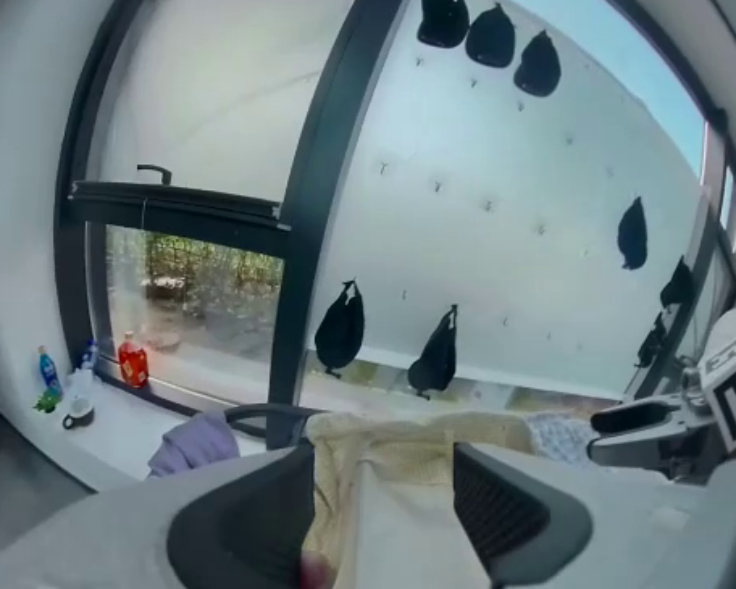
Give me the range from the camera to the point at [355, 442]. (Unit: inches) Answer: around 12.1 in
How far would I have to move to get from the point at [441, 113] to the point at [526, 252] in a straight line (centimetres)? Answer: around 46.1 cm
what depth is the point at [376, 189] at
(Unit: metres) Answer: around 0.616 m
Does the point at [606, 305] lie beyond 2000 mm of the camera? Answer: no
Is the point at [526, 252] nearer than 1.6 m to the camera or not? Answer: yes
